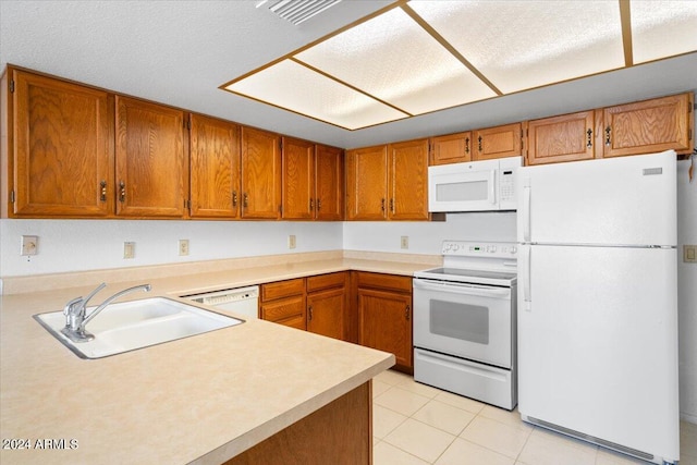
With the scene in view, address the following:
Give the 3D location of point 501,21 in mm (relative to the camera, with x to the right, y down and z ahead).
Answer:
(640, -884, 1500)

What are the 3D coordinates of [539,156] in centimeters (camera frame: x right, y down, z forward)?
(137, -55, 256)

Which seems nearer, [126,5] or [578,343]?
[126,5]

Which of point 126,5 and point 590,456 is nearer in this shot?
point 126,5

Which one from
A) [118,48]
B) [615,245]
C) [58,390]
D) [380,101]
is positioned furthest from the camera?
[380,101]

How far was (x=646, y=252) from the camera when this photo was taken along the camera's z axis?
1900mm

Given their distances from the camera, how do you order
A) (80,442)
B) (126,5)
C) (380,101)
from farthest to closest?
(380,101) → (126,5) → (80,442)

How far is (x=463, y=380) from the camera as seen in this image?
2643 millimetres

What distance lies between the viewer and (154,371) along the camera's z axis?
943 millimetres

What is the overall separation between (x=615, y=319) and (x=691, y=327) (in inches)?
31.9

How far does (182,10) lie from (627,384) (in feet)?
9.13

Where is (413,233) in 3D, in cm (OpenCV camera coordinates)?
(65, 1, 360)

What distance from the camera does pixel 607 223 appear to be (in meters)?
2.00

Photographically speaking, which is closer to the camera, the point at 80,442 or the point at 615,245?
the point at 80,442

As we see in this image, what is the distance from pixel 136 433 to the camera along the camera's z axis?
657 millimetres

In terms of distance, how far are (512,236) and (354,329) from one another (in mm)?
1610

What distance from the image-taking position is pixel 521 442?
2109 millimetres

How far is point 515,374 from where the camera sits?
248 centimetres

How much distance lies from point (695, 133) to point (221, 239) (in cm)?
346

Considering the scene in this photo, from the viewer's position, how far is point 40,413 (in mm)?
733

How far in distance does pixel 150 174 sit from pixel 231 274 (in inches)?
37.1

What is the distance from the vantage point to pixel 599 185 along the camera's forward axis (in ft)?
6.67

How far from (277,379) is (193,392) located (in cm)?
19
